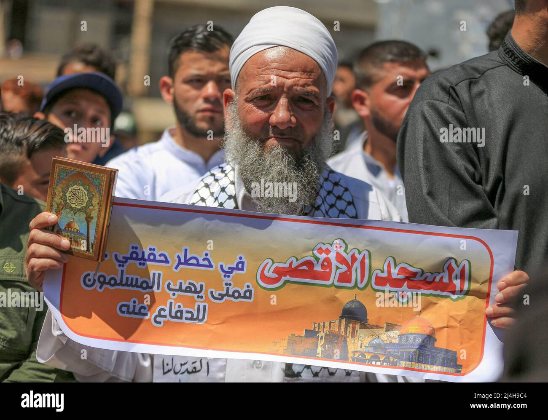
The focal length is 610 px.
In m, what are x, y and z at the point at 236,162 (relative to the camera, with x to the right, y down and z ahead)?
(-0.17, -0.21, 2.71)

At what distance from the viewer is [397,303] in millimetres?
2350

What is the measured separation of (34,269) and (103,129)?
203cm

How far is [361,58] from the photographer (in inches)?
197

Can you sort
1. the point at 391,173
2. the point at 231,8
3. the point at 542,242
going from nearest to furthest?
the point at 542,242 < the point at 391,173 < the point at 231,8

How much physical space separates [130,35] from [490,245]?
15.9 m

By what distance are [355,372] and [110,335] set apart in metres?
1.01

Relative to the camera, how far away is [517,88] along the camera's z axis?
93.7 inches

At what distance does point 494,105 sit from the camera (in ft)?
7.74

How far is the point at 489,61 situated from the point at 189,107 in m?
2.13

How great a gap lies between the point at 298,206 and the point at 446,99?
769 mm

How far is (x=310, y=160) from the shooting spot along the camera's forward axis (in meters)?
2.68

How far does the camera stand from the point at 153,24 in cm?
1645

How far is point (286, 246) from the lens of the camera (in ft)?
7.76

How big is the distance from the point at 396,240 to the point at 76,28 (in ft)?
54.8

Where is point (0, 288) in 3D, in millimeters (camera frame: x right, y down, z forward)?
(-1124, 324, 2498)

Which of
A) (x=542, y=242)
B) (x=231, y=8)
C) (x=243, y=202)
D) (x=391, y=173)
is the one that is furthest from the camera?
(x=231, y=8)

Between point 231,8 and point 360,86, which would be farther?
point 231,8

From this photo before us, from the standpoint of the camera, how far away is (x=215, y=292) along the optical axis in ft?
7.77

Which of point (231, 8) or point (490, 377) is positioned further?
point (231, 8)

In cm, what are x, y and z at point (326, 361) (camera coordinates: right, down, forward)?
(20, 58, 232)

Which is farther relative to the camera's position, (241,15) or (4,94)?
(241,15)

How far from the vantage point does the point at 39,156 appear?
3148 mm
